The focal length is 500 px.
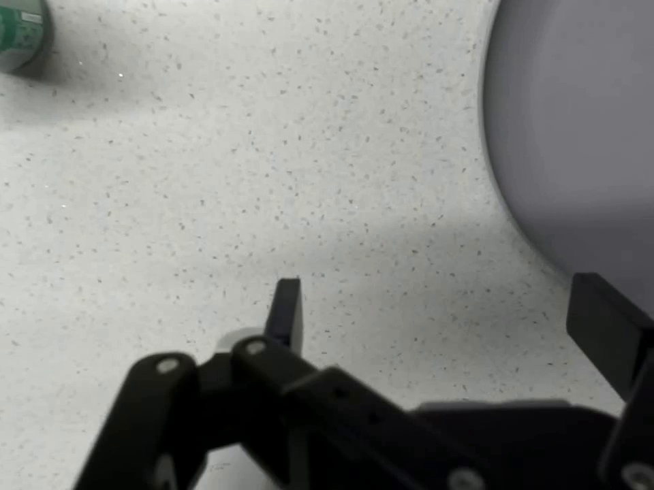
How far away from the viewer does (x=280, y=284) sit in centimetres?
15.0

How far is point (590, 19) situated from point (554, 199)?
96mm

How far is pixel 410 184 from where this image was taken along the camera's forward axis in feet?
0.946

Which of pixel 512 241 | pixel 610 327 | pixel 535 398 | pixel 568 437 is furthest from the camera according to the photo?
pixel 535 398

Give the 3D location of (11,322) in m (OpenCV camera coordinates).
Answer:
(-0.202, 0.050, 0.327)

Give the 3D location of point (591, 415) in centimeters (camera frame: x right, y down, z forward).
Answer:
(5.1, 3.3, 9.5)

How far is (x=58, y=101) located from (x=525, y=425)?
293 millimetres

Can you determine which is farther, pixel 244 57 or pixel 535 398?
pixel 535 398

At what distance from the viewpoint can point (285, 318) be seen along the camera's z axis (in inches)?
5.19

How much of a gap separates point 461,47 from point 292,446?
9.27 inches

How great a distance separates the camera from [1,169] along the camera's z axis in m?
0.299

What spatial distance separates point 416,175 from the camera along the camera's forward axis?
0.940ft

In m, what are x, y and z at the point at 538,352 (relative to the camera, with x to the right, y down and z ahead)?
(0.134, 0.069, 0.313)

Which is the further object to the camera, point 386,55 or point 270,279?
point 270,279

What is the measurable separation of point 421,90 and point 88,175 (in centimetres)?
19.8

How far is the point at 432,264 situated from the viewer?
30.1cm

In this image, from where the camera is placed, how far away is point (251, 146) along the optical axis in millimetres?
287

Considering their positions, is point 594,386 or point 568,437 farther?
point 594,386

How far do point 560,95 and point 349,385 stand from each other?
0.239 metres

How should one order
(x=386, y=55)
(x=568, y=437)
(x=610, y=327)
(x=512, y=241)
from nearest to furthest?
(x=568, y=437) → (x=610, y=327) → (x=386, y=55) → (x=512, y=241)

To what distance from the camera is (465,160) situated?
0.282m

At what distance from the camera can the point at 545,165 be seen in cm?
27.8

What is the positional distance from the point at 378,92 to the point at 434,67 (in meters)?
0.033
